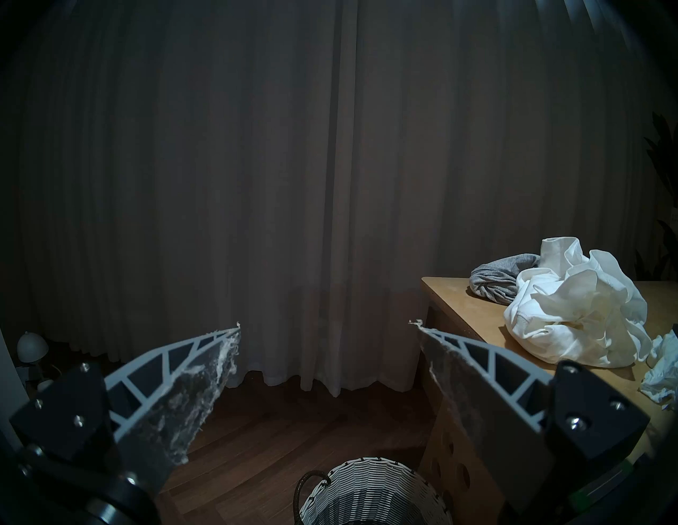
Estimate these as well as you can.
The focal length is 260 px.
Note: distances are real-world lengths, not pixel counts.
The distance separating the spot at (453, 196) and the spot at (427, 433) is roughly 982 mm.
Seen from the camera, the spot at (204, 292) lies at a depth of 1055 mm.
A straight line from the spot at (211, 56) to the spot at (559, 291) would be 1224 mm long.
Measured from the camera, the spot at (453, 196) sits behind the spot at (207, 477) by 337 mm.
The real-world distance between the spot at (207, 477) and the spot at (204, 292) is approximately 693 mm.
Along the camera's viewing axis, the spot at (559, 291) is 265 mm out.
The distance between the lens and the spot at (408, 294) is 1134 mm.
